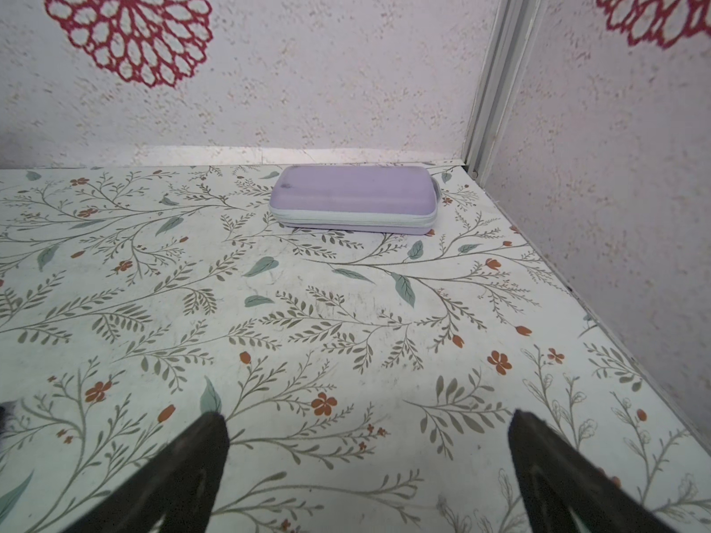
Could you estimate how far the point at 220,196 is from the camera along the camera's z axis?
1.191ft

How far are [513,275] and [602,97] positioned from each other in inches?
8.10

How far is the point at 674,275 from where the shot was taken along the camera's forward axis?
9.60 inches

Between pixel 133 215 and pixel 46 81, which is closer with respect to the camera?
pixel 133 215

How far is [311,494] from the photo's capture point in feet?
0.531

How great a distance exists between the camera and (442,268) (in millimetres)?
290

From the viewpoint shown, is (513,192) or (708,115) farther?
(513,192)

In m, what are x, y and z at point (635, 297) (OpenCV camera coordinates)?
(0.271, 0.028, 0.275)

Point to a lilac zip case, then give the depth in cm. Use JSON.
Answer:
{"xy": [352, 200], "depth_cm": 31.7}

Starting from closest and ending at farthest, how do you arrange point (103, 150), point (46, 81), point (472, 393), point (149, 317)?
point (472, 393) < point (149, 317) < point (46, 81) < point (103, 150)

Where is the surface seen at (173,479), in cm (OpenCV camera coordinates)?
(-4.4, 4.8, 7.5)

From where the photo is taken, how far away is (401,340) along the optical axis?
0.229 meters

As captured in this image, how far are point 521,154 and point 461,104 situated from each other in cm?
11.6

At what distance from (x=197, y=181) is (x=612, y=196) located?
47.5cm

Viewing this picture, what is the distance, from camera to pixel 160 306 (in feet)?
0.803

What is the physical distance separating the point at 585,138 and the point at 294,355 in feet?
1.233

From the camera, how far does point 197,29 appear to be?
1.216 feet

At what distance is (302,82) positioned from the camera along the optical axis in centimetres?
41.4
